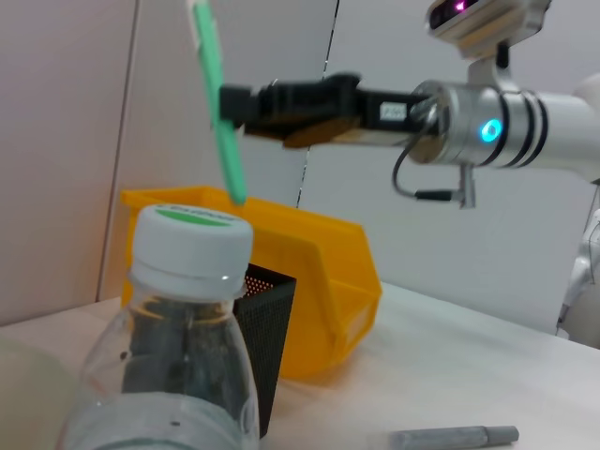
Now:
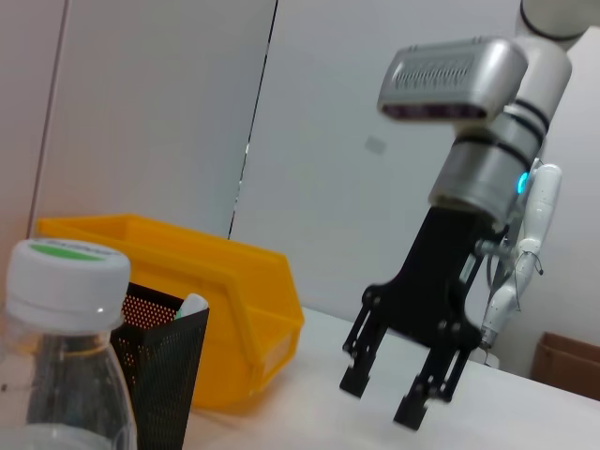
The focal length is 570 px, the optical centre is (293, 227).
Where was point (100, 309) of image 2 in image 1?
[225, 277]
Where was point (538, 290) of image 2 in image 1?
out of view
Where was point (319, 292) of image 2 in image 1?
[389, 265]
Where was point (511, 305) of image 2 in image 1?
[584, 278]
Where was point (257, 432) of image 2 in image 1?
[340, 403]
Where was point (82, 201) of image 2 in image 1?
[159, 173]
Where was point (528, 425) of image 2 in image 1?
out of view
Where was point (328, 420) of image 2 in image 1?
[411, 393]
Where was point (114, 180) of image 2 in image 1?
[189, 152]
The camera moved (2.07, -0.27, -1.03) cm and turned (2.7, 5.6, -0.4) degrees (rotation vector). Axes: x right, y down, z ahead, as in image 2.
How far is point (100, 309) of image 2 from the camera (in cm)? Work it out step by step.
Match in image 1: (225, 277)
Lens distortion: small
Corrected for the turn = (225, 277) rotated by (-2.7, -5.6, 0.4) degrees = (167, 305)
Shift in x = 167 - 100 = 67 px
Pixels from centre = 167 - 293 = -126 px
Depth = (focal length * move right - pixels from centre * move ahead) / shift = (570 * 2.07 - (-126) * (-1.03)) / 67 = (1179.9 - 129.78) / 67 = 1050.12 / 67 = 15.7 cm
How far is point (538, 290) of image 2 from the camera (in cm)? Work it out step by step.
Match in image 1: out of view, so can't triangulate
Estimated depth ≈ 253.3 cm
